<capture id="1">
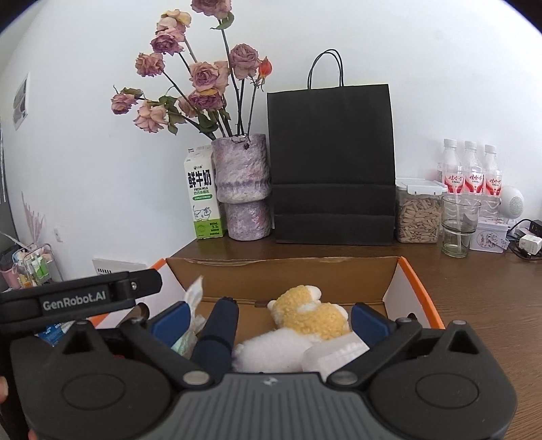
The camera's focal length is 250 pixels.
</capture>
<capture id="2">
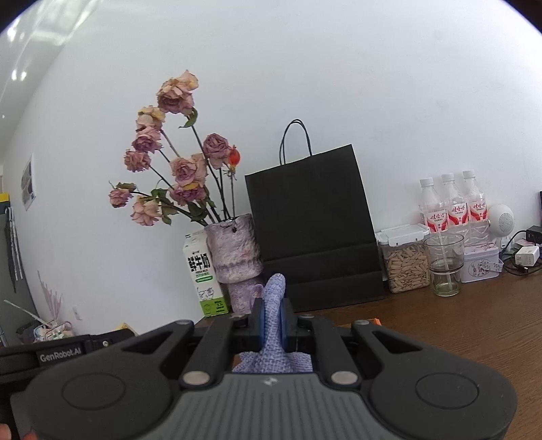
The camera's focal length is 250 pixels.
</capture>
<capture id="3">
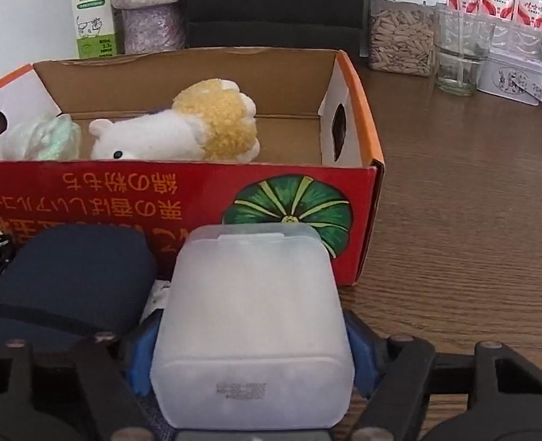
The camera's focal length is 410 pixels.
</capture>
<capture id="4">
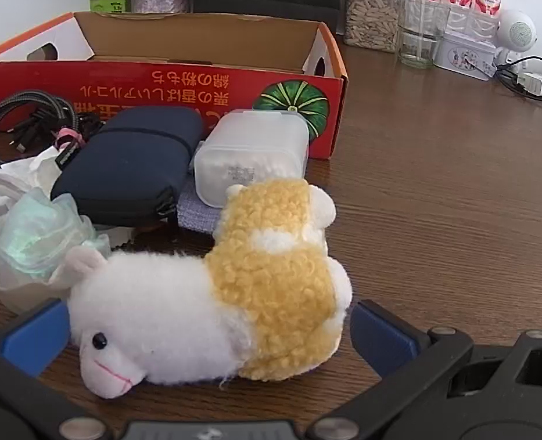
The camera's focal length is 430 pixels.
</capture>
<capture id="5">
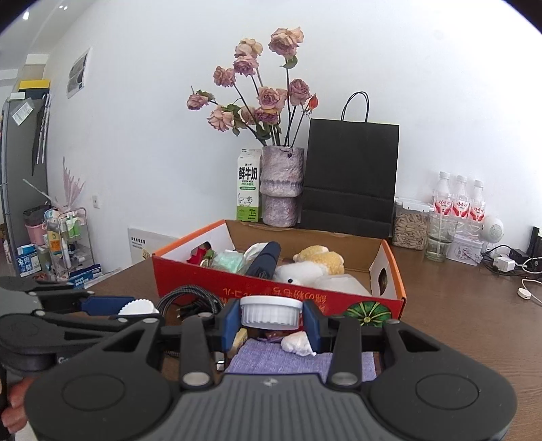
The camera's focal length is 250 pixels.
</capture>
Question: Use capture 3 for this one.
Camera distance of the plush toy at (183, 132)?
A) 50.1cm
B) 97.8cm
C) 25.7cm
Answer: C

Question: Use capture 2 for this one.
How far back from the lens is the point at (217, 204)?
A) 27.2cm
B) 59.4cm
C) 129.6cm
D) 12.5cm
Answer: B

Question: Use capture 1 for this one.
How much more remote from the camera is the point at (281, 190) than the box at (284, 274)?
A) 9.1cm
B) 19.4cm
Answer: B

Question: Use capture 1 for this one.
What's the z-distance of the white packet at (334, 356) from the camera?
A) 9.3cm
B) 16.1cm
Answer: B

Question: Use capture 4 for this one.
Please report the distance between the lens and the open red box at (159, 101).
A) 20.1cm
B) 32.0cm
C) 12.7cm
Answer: B

